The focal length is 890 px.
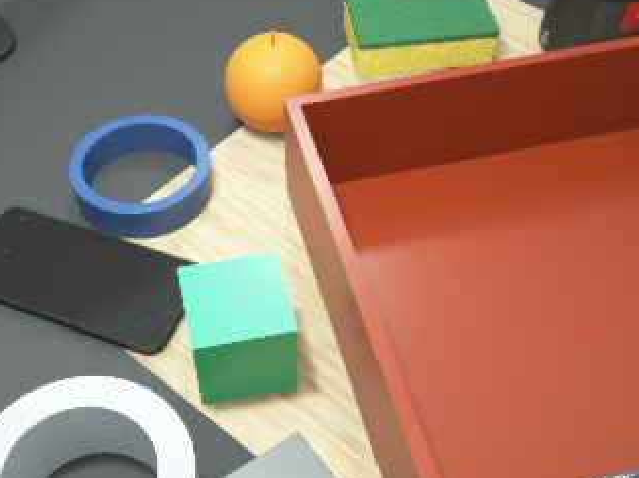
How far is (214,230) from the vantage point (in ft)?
1.881

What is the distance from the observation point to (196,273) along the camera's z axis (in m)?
0.478

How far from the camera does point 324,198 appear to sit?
48.9 cm

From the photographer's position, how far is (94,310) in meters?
0.519

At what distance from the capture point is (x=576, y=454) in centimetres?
46.7

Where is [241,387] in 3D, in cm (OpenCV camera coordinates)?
(-4.3, 8.2, 48.1)

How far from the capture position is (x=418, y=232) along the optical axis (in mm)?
570

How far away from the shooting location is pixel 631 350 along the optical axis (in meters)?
0.512

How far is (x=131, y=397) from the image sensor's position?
0.434 metres

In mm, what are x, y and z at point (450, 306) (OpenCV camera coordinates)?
(77, 40, 531)

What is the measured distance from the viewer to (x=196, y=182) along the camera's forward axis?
569mm
